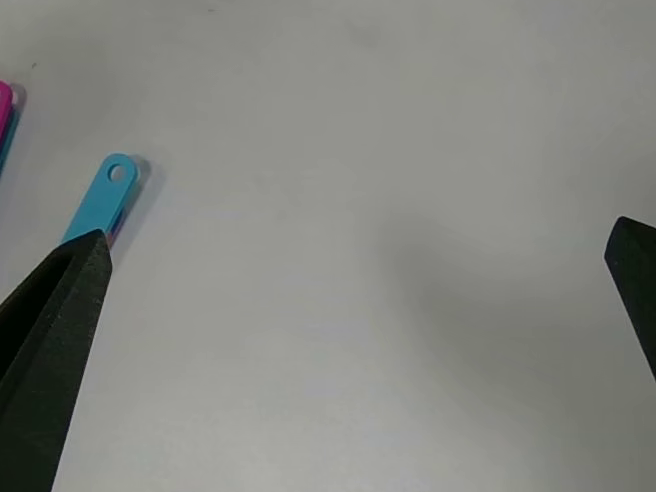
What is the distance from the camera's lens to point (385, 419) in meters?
0.278

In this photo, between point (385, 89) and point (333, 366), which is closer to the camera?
point (333, 366)

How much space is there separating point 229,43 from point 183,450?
0.202 meters

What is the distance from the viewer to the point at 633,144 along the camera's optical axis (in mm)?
283

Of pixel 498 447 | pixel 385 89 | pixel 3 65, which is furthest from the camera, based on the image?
pixel 3 65

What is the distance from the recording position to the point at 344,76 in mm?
317

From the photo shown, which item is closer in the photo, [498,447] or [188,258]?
[498,447]

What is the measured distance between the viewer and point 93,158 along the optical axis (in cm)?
33.7

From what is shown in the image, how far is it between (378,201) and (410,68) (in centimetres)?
6.6

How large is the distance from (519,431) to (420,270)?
0.258 ft

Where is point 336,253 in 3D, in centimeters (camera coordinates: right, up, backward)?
(0.4, -0.4, -29.9)

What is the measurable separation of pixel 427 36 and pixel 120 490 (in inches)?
10.10

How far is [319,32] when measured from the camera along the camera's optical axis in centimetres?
32.5

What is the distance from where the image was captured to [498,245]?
0.285 meters

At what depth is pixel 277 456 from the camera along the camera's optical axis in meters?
0.283

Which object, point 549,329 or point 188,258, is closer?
point 549,329

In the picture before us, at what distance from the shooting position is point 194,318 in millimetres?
306

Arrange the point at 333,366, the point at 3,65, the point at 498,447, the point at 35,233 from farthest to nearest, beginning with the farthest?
the point at 3,65 → the point at 35,233 → the point at 333,366 → the point at 498,447

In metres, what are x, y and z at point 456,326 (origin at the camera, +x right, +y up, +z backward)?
(0.055, -0.035, -0.281)

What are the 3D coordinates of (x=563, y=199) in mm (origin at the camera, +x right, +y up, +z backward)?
(101, 20, -283)

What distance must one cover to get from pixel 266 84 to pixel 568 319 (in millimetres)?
179

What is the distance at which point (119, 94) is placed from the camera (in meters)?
0.342
